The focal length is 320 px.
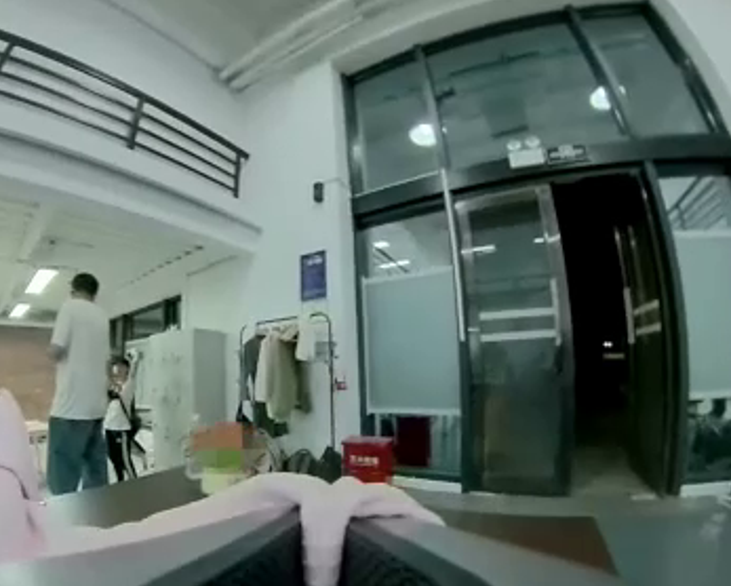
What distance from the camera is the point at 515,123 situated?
2.768 meters

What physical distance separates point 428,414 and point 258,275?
2.187 metres

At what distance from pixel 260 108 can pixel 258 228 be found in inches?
67.69

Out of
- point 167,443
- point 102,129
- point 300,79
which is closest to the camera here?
point 102,129

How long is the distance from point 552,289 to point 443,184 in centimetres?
125.4

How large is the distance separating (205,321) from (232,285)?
62.5cm

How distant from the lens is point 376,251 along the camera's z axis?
3.121 meters

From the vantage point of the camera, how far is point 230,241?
119.05 inches

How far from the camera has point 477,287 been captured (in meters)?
2.586

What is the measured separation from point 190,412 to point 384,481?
212.8 cm

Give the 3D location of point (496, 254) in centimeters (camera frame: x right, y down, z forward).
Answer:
(105.7, -33.3, 257.2)

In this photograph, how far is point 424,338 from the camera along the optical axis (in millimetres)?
2733

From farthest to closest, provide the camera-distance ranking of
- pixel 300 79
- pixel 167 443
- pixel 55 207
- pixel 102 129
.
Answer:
pixel 300 79
pixel 167 443
pixel 102 129
pixel 55 207

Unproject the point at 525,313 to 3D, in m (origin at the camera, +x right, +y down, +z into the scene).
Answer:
(1.239, 0.123, 2.382)

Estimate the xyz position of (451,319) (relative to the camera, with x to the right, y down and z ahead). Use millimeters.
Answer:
(726, 208, 2659)

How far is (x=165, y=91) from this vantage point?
2784 mm

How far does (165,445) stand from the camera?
288.9 cm

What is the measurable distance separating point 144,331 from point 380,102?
5140 mm

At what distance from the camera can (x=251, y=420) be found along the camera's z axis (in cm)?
264.4

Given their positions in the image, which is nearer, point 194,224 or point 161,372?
point 194,224

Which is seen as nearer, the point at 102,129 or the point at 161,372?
the point at 102,129

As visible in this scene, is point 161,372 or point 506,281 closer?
point 506,281

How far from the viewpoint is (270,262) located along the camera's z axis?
3.199 metres
